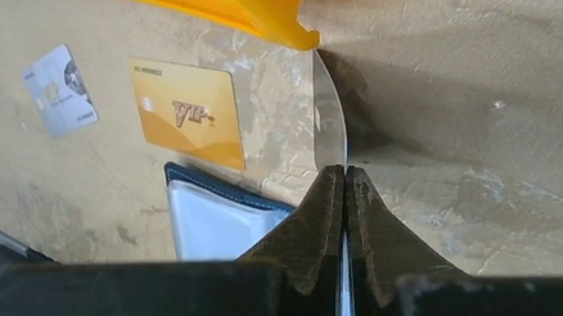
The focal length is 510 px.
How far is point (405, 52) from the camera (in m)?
0.18
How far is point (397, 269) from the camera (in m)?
0.07
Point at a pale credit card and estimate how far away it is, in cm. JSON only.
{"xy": [53, 81], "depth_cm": 35.0}
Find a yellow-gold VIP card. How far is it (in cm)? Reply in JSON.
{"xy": [188, 109], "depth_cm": 27.1}
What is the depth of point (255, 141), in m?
0.25
